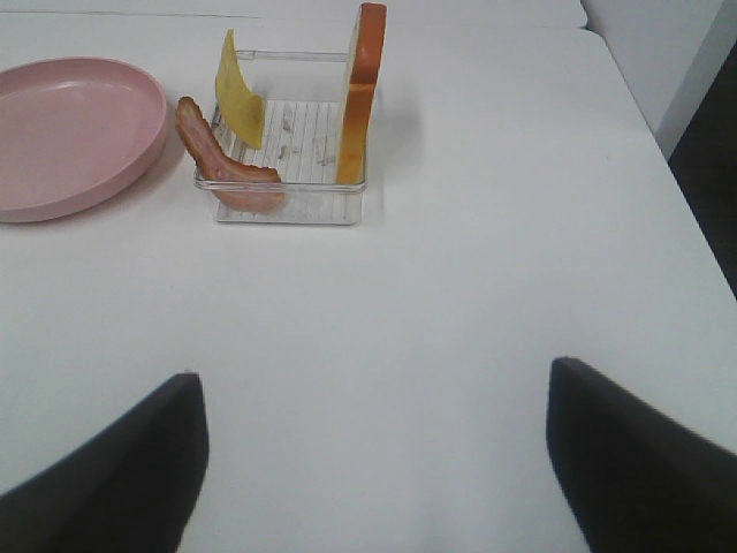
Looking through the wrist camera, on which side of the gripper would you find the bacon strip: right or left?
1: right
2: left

2

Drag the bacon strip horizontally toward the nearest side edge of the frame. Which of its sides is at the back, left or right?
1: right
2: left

1

